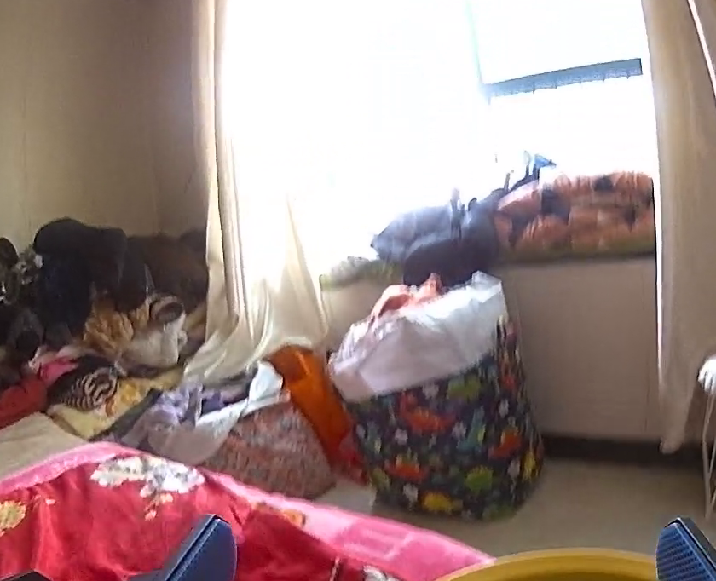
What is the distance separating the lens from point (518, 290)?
1533 mm

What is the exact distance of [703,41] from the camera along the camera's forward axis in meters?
0.913

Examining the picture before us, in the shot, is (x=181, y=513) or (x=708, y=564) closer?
(x=708, y=564)

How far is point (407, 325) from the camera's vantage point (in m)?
1.282

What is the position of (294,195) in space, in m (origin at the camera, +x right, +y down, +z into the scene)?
(-0.252, -0.373, 2.020)

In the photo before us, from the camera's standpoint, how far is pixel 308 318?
1.974m

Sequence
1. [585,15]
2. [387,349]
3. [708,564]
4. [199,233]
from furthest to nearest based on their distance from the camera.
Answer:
[199,233], [585,15], [387,349], [708,564]

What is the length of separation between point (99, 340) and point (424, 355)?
122.2 cm

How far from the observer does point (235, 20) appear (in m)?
1.986

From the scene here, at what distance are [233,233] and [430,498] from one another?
119.4cm

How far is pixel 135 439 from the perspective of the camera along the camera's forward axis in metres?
1.641

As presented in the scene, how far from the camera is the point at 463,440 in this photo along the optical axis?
1.253 metres

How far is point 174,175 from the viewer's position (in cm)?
261.0

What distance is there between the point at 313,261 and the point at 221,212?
0.419 meters

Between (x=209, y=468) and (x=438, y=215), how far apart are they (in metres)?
1.089

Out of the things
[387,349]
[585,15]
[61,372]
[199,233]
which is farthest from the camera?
[199,233]

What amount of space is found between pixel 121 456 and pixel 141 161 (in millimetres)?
2312

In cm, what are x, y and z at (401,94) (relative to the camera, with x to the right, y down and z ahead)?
(18.5, -99.8, 253.1)

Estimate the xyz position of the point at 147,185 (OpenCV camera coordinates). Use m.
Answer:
(-1.189, -0.618, 2.752)

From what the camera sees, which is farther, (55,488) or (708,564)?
(55,488)

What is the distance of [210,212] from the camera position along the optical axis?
2.060 metres

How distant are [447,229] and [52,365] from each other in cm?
147.2

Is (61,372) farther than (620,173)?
Yes
